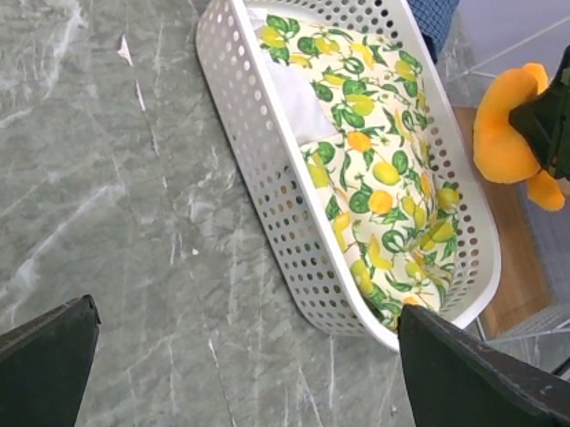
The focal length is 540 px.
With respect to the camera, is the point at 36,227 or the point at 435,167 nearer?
the point at 36,227

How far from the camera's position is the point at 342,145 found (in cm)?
40.9

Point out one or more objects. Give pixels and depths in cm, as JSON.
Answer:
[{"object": "white slotted basket", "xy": [244, 69], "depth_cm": 39.7}, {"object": "orange plush toy", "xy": [504, 128], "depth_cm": 47.9}]

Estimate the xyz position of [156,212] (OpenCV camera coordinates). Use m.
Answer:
(-0.093, 0.000, 0.387)

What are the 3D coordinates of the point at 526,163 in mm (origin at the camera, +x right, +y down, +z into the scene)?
(203, -42, 462)

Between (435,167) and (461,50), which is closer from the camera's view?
(435,167)

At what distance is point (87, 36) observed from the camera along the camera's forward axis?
394 millimetres

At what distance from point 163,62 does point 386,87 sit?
0.195 m

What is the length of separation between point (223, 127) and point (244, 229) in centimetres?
8.8

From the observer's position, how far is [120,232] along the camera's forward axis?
36.4 cm

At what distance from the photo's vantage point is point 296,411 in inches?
16.37

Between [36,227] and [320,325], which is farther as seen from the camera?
[320,325]

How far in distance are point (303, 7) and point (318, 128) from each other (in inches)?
8.05

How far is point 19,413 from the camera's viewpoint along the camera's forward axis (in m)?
0.101

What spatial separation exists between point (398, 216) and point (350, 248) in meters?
0.081

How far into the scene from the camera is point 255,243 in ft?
1.443

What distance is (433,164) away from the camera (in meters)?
0.549

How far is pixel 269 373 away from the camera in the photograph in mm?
409
